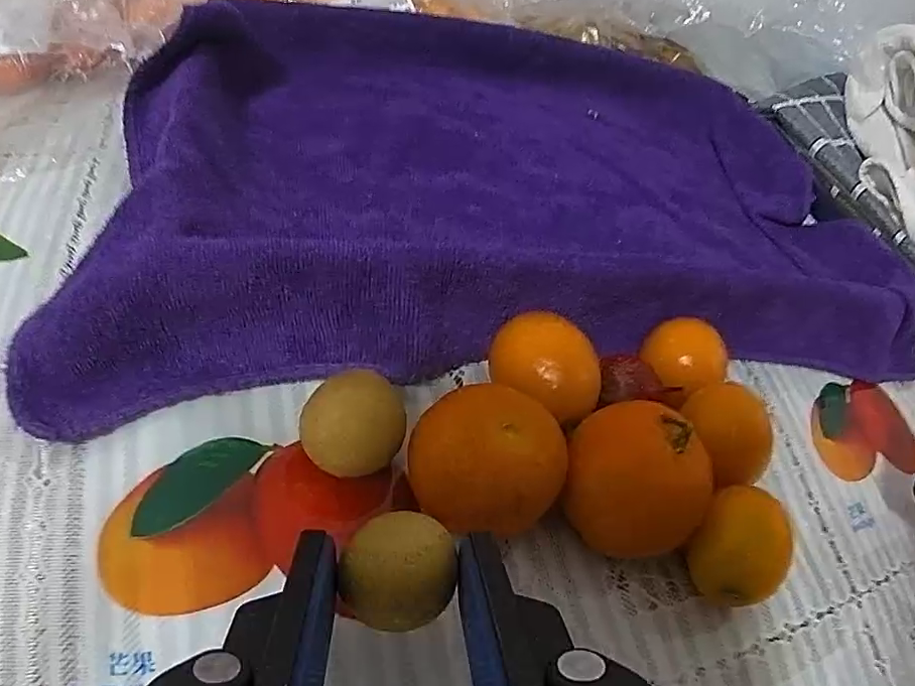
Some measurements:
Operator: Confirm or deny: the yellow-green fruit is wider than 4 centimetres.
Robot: no
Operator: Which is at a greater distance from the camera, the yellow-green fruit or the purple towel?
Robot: purple towel
